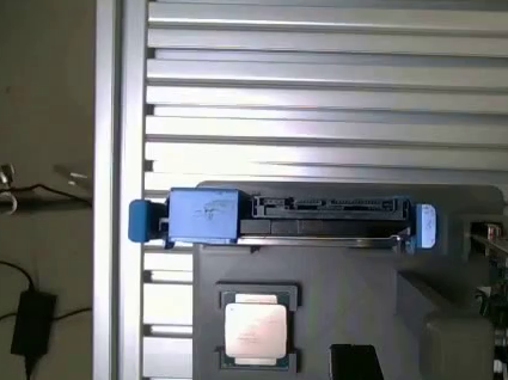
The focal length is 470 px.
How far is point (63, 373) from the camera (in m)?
1.21
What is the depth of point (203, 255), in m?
0.33
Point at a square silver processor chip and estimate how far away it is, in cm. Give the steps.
Location: (254, 326)
Edges: (225, 333), (286, 333)
Apparent size = 286 - 225 = 61 px
True size ~ 4.1 cm
Distance from the camera = focal length * true size / apparent size = 470 * 4.1 / 61 = 31.6 cm
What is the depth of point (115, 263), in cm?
34.4
